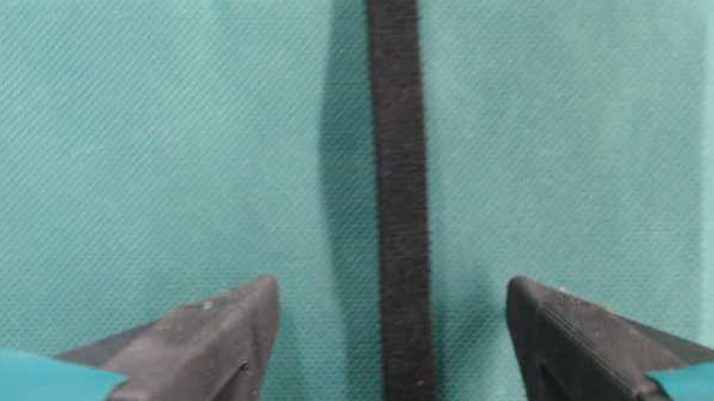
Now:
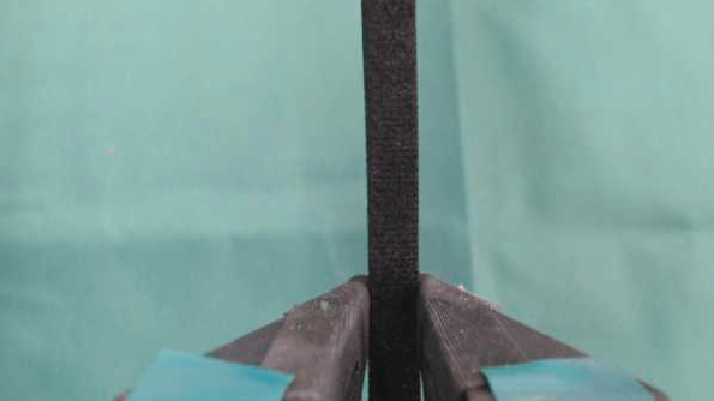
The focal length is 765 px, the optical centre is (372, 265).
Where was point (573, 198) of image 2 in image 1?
out of view
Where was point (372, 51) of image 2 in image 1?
moved
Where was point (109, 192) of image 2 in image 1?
out of view
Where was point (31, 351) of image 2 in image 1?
out of view
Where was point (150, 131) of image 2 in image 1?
out of view
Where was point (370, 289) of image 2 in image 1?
moved
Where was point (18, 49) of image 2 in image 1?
out of view
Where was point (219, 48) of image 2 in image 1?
out of view
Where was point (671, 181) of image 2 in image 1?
out of view
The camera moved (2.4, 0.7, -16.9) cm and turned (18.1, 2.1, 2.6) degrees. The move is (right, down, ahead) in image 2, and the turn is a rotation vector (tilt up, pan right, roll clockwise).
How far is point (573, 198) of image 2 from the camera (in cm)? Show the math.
In image 1: out of view, so can't triangulate
Estimated depth ~ 34.6 cm
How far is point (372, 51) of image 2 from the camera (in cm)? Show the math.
In image 1: it moved, so can't triangulate
Estimated depth ~ 14.0 cm
